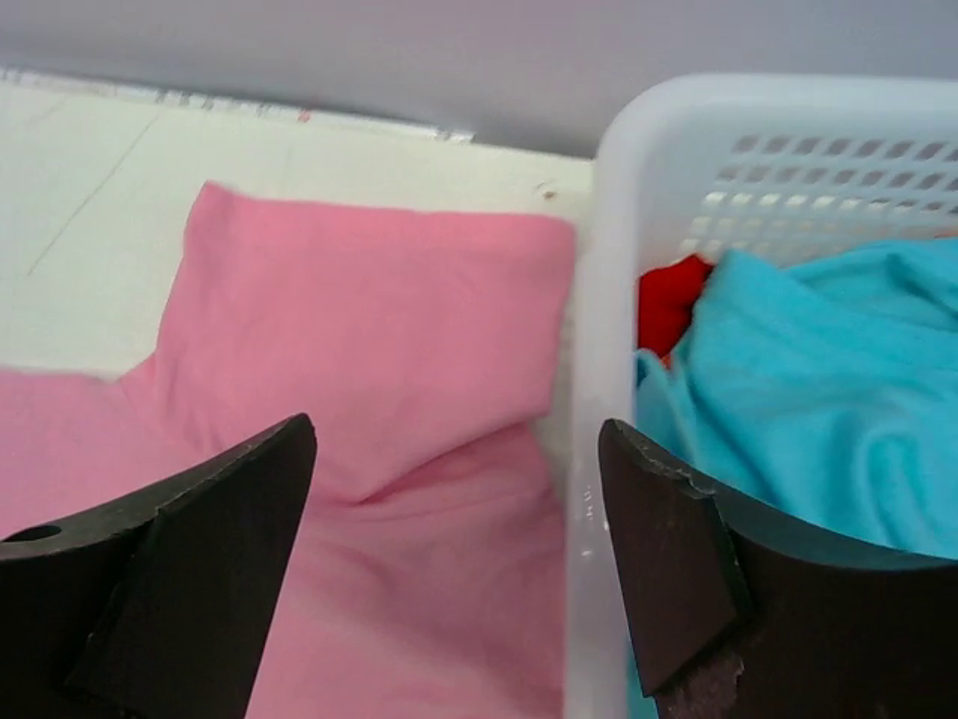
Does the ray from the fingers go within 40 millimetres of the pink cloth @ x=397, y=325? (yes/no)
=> no
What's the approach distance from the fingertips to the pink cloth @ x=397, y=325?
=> 106 millimetres
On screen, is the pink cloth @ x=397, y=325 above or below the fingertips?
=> above
